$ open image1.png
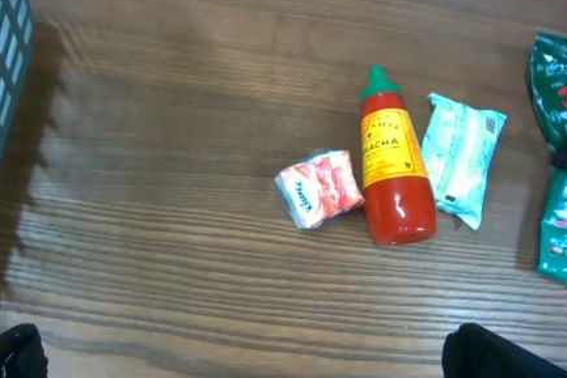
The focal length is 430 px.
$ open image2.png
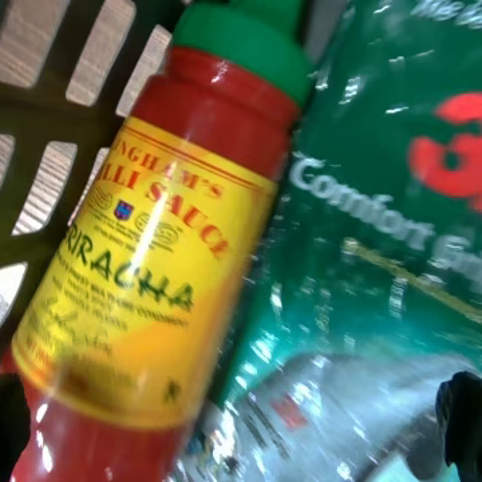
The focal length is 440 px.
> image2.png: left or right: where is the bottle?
left
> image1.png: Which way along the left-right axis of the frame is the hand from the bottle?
left
